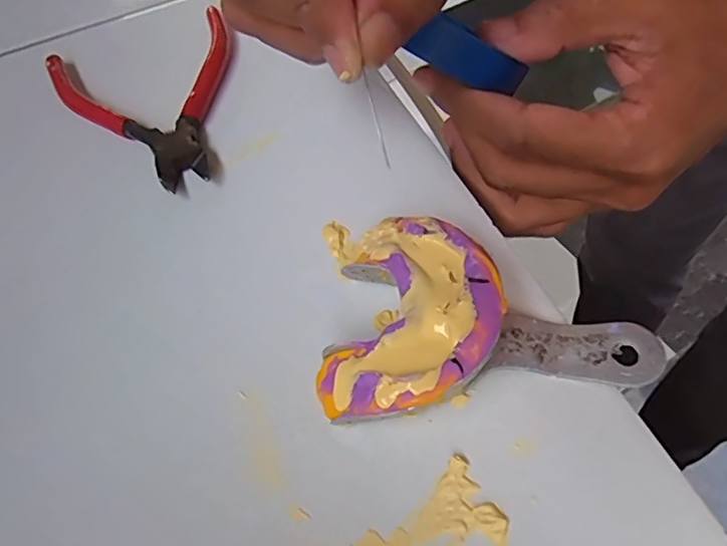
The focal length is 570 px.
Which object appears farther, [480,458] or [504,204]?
[504,204]

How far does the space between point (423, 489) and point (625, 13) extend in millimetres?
168

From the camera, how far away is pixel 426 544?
0.150 m

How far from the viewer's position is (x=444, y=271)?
0.174 m

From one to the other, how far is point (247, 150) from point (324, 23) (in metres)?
0.103

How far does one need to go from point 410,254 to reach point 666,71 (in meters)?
0.107

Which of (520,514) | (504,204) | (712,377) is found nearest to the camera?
(520,514)

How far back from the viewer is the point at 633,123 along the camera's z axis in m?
0.188

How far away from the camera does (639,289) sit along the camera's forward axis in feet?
2.289

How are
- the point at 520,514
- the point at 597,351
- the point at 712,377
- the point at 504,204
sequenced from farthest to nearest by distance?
1. the point at 712,377
2. the point at 504,204
3. the point at 597,351
4. the point at 520,514

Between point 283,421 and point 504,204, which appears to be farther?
point 504,204

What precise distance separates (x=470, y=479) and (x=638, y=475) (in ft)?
0.146

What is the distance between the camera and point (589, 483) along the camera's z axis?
0.504 feet

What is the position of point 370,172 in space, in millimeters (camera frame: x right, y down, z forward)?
(3, -43, 242)

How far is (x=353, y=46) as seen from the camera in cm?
15.3

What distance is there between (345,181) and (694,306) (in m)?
1.020

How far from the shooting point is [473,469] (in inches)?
6.27

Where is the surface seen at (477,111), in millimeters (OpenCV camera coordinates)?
(40, -57, 201)

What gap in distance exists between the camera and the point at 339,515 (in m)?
0.156

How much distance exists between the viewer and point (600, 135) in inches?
7.55

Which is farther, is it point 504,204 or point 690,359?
point 690,359

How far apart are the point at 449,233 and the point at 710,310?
1.050 m

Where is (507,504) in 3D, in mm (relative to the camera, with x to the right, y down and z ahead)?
(39, 62, 153)
